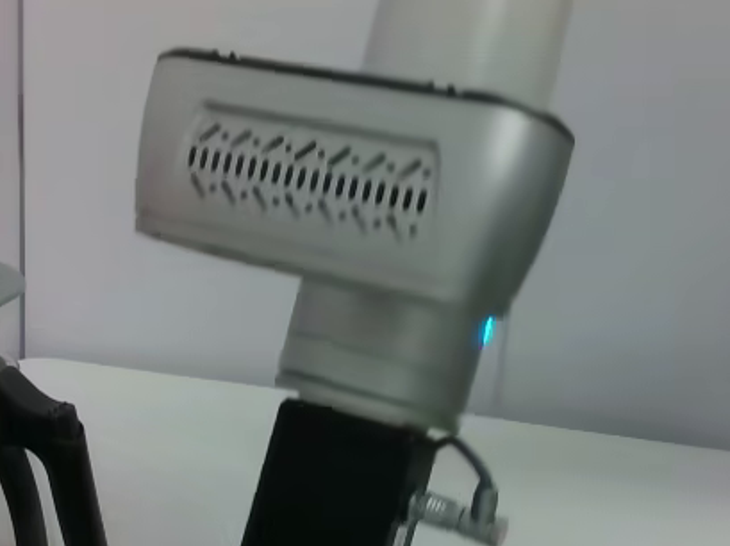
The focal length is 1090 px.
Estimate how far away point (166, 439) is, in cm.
73.8
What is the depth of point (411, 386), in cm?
24.3
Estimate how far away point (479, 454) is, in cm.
76.2
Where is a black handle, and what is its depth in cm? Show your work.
Pixel: (36, 423)
Edge pixels: (6, 496), (93, 478)
Apparent span = sqrt((93 - 6)^2 + (496 - 478)^2) = 89 px
Actual span ≈ 4.0 cm
Depth = focal length * actual span / apparent span = 1090 * 4.0 / 89 = 49.0 cm
